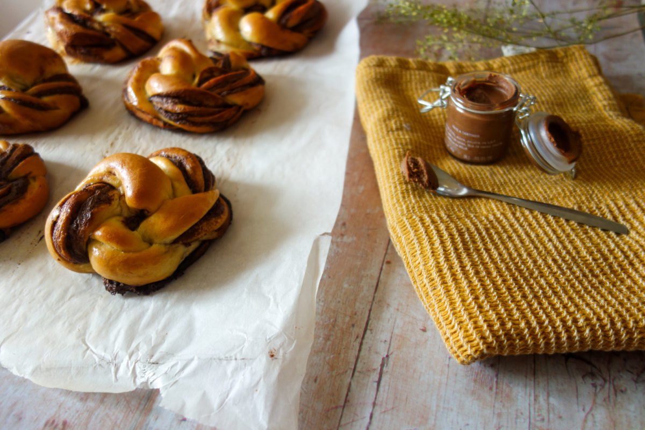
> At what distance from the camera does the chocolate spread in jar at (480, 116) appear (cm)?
37.1
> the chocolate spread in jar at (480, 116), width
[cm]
6.1
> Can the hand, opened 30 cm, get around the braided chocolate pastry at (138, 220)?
yes
